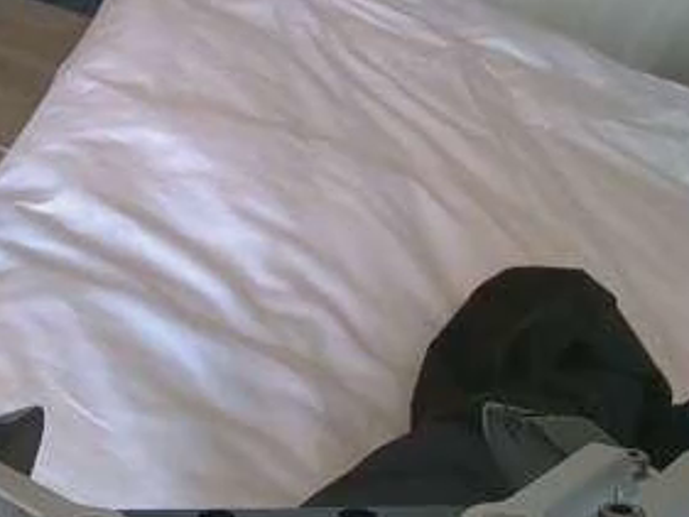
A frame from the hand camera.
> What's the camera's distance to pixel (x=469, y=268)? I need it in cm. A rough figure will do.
76
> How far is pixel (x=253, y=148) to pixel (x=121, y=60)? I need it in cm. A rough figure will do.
18
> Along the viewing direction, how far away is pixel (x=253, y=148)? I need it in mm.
772
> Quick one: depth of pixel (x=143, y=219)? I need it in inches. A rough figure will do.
25
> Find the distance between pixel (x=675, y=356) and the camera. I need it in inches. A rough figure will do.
31
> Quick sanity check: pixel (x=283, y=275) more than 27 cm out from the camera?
Yes.
